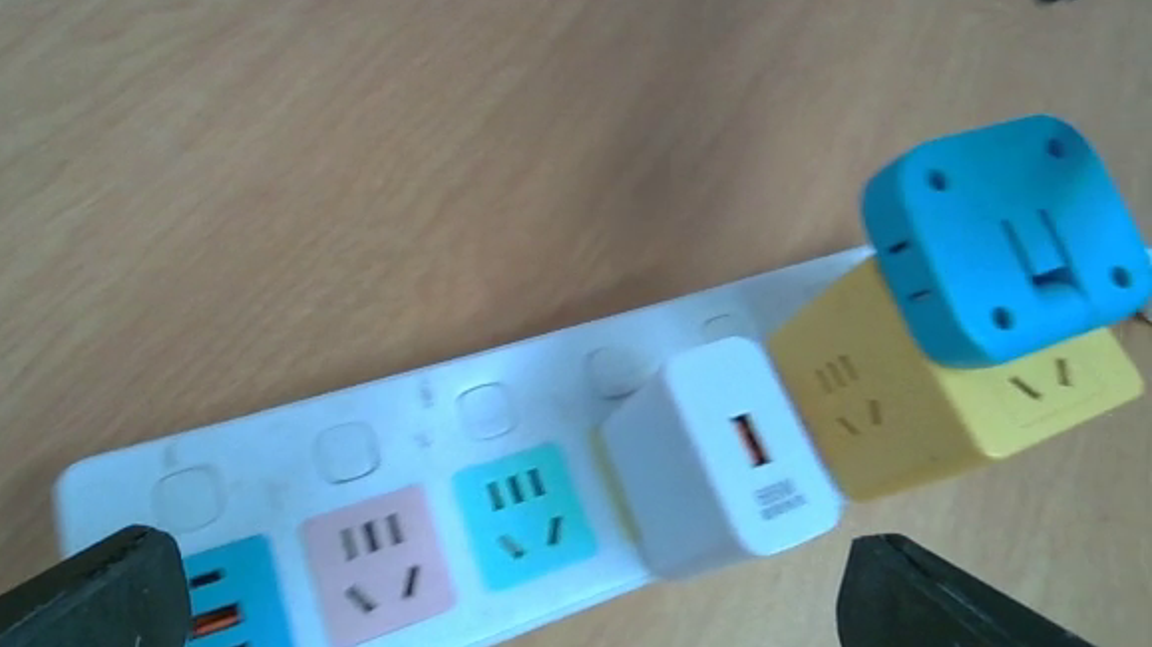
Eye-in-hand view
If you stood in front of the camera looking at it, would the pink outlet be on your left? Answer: no
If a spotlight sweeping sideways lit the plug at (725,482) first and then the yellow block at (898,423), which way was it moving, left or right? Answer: right
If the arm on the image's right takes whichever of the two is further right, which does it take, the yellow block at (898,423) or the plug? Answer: the yellow block
